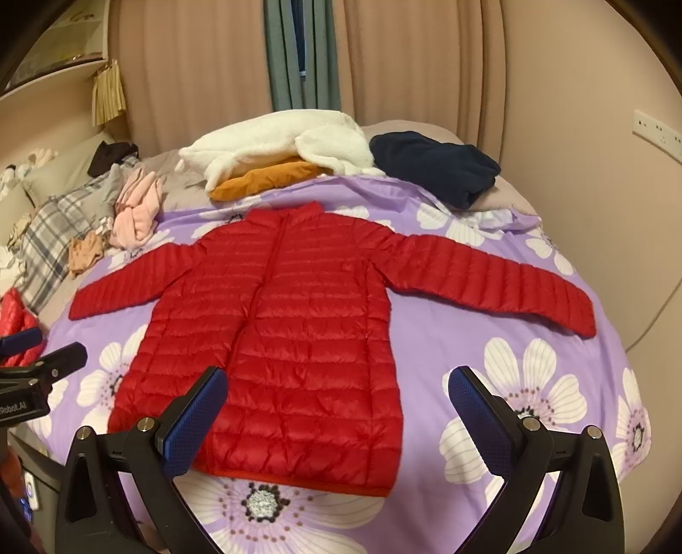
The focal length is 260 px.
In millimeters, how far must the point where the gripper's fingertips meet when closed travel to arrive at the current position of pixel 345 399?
155

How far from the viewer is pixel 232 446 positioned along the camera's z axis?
0.714 feet

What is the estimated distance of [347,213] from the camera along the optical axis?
59.9 cm

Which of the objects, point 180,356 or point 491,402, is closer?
point 491,402

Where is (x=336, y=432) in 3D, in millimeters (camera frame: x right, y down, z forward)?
(-4, 137, 235)

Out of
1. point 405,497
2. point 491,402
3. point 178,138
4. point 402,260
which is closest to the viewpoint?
point 491,402

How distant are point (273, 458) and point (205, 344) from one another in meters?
0.176

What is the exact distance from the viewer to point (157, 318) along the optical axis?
36.7 cm

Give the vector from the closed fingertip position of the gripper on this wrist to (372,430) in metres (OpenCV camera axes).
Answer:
(0.031, 0.099, 0.107)

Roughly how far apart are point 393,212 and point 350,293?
300 millimetres

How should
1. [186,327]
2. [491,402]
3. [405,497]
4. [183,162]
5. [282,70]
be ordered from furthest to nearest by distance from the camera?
1. [282,70]
2. [183,162]
3. [186,327]
4. [405,497]
5. [491,402]

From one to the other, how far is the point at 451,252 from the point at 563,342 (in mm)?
244

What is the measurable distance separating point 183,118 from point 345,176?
1.241 meters

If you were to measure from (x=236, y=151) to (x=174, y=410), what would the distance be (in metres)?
0.671

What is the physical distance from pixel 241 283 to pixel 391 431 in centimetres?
31.2

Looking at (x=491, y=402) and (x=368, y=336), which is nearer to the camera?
(x=491, y=402)

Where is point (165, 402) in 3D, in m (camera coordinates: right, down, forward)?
(-0.214, 0.133, 0.251)

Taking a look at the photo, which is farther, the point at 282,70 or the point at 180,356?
the point at 282,70

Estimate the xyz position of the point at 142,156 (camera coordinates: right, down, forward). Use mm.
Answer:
(-1265, -877, 1152)

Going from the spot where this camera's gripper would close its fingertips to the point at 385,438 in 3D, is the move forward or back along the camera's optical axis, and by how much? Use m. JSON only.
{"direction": "forward", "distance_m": 0.100}

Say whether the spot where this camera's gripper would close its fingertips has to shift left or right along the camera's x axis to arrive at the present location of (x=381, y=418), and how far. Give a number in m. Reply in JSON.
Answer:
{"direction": "right", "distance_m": 0.041}

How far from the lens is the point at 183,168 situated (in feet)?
2.005

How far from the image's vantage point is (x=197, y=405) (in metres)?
0.078

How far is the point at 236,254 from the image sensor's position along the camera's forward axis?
47.5 cm

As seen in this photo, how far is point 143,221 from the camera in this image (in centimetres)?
60.0

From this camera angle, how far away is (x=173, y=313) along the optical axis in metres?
0.371

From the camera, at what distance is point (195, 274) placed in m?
0.442
